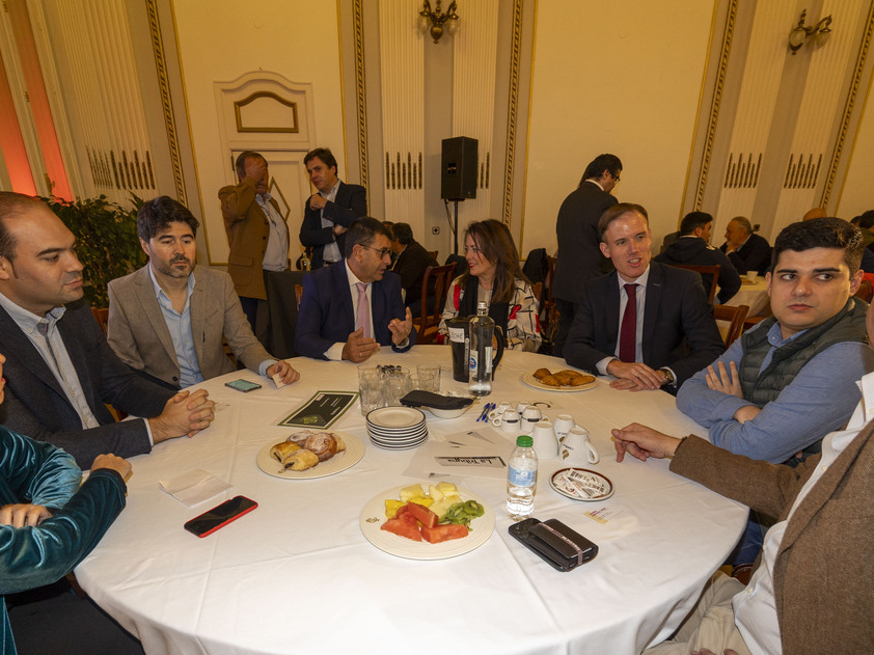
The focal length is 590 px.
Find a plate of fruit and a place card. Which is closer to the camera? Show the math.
Plate of fruit: pixel (428, 521), depth ~ 106.7 cm
Place card: pixel (321, 410), depth ~ 164.2 cm
Depths: 106.7 < 164.2
Answer: plate of fruit
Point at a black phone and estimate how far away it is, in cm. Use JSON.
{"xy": [554, 543], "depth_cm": 103.3}
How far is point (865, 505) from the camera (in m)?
0.85
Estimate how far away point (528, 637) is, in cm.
88.9
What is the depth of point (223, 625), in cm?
91.0
